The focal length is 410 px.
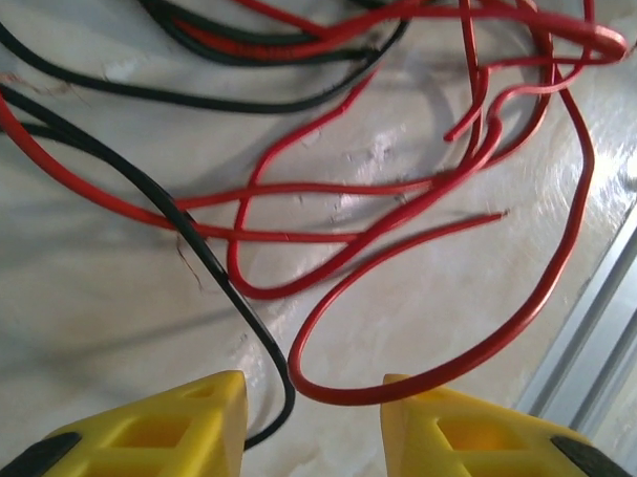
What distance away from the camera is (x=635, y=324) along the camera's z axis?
0.20m

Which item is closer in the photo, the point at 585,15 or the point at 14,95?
the point at 14,95

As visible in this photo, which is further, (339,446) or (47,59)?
(339,446)

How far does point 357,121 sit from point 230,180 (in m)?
0.05

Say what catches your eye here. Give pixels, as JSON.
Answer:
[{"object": "black strand", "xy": [289, 391]}]

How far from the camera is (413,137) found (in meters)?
0.14

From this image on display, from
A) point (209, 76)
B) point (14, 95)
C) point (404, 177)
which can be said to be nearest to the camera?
point (14, 95)

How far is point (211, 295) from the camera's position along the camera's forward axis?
0.13 m

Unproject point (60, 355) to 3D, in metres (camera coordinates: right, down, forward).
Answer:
(-0.072, 0.033, 0.113)

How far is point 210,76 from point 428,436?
10.5 cm

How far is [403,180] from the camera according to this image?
0.472ft

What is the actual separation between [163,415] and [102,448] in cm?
1.2

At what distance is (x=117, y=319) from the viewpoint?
0.12 meters

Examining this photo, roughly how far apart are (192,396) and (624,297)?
20.8 centimetres

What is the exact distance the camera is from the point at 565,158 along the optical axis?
170mm

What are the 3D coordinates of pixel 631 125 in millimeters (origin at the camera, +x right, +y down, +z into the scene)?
(136, -49, 181)

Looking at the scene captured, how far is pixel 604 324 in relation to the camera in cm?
19.5

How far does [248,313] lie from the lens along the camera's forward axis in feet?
0.41
